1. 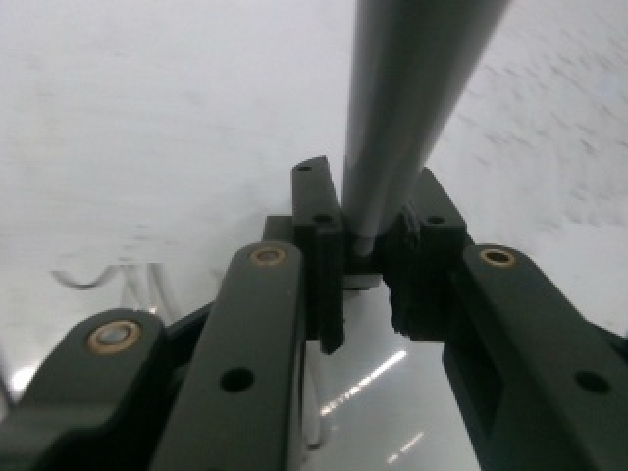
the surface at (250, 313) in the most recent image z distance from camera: 6 centimetres
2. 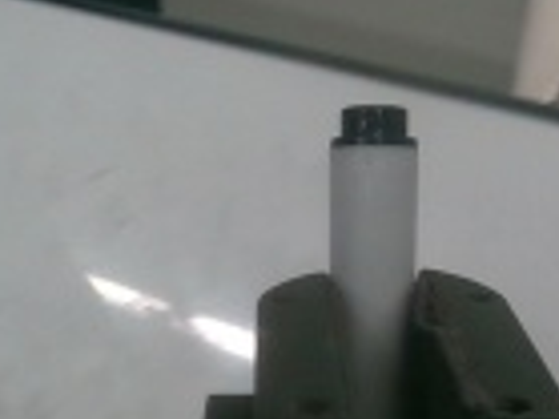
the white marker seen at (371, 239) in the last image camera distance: 10 centimetres
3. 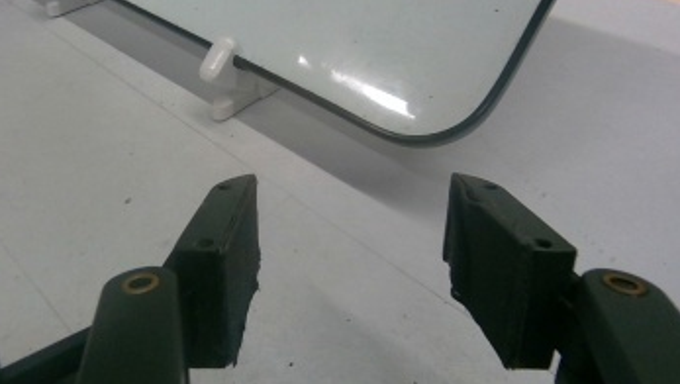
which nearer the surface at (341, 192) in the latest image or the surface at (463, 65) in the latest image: the surface at (463, 65) in the latest image
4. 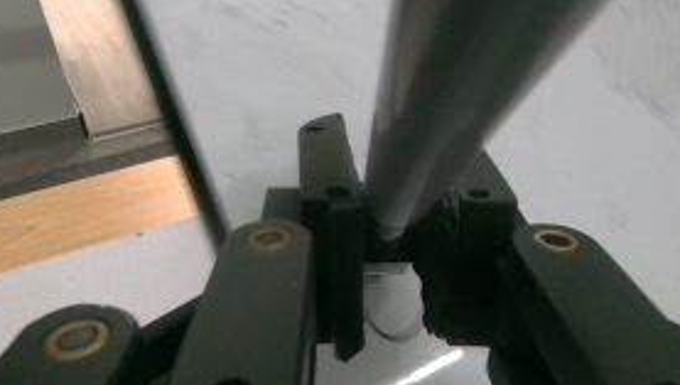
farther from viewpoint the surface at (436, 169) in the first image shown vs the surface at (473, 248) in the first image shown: the surface at (436, 169) in the first image shown
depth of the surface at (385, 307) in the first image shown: 11 centimetres
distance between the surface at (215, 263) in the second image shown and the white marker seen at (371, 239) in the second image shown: 9 centimetres
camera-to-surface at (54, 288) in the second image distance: 20 centimetres
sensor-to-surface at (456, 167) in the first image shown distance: 14 centimetres
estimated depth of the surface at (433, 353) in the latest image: 12 centimetres
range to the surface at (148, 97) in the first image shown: 11 centimetres
